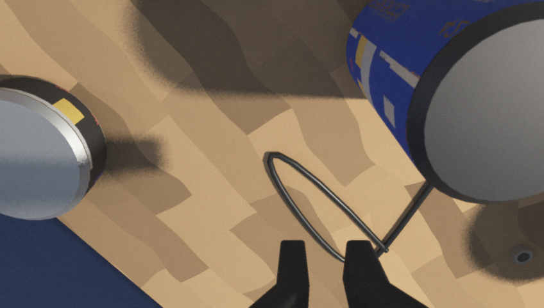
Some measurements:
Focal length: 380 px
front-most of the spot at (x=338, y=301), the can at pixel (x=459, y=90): the can at pixel (x=459, y=90)
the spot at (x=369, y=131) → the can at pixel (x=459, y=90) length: 138 millimetres
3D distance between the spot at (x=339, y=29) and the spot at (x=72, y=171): 175 millimetres
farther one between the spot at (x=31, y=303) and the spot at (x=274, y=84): the spot at (x=31, y=303)
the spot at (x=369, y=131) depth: 250 millimetres
